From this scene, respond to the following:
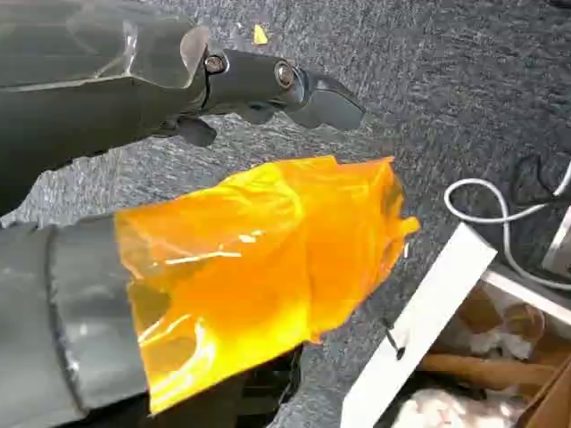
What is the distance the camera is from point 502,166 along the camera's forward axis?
60.4 centimetres

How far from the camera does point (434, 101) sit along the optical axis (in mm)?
614

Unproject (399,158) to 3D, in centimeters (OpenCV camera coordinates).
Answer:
(18.6, -9.2, 64.0)

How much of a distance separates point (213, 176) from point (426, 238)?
400 millimetres

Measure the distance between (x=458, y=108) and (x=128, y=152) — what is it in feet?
2.023

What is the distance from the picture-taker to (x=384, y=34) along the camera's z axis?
61.5 cm

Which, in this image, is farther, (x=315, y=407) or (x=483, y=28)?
(x=315, y=407)

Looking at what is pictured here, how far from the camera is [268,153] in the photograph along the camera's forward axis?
27.37 inches

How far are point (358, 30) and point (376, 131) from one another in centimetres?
16.4

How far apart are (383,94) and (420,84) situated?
5.8cm

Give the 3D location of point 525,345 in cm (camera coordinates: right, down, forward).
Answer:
(37.9, 20.8, 61.8)

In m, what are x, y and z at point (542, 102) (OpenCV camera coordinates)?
(0.376, -0.164, 0.578)

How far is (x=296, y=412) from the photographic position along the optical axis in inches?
30.56

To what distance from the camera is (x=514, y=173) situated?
23.67 inches

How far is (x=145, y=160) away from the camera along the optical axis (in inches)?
30.03

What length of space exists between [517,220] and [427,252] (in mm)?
140

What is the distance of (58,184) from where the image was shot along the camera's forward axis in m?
0.826

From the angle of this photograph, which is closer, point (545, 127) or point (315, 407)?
point (545, 127)

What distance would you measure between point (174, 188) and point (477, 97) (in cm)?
55.6

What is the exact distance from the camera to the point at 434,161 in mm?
628
